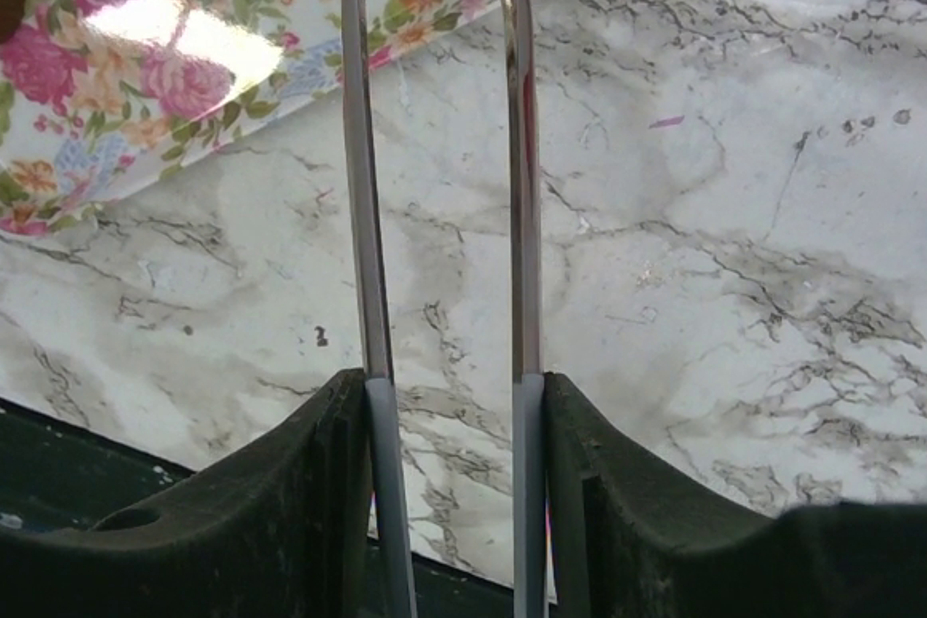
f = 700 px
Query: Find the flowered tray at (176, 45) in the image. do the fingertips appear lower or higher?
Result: Lower
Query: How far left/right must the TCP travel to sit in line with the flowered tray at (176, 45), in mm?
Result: Left: 94mm
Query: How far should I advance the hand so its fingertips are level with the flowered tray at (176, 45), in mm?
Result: 126mm
